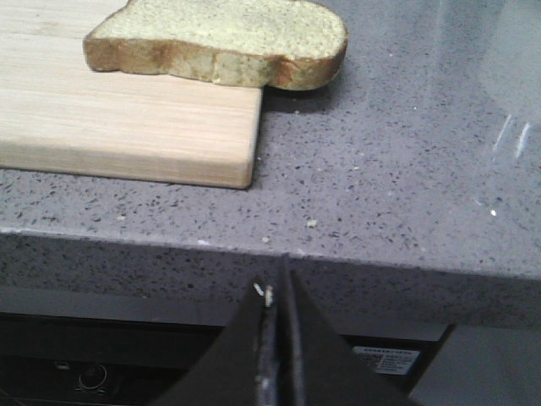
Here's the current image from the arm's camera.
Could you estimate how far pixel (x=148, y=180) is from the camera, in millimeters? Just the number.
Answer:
191
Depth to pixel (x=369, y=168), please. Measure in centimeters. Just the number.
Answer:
21.1
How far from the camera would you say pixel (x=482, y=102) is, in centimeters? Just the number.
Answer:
27.5
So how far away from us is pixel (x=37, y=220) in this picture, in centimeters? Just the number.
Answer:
16.8
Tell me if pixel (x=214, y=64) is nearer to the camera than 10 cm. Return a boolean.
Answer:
False
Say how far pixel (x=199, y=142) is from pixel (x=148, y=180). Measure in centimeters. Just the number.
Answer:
2.9
